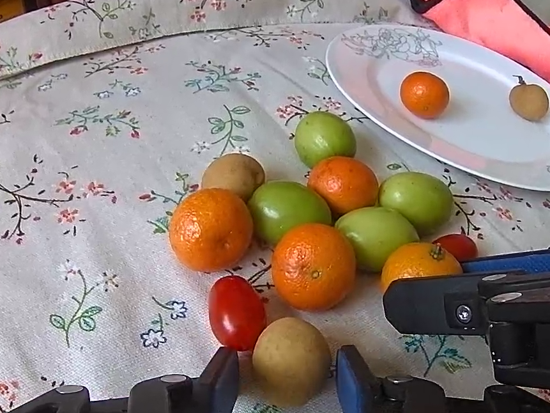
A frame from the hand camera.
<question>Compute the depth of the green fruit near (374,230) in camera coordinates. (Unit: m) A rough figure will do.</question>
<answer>about 0.19 m</answer>
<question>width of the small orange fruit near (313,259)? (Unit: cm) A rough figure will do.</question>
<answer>about 3 cm</answer>
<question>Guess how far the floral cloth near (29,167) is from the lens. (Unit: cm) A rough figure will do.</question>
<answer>about 22 cm</answer>
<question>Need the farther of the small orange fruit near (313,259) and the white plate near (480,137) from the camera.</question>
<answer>the white plate</answer>
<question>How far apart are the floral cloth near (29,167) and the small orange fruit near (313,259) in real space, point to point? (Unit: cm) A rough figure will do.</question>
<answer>about 16 cm</answer>
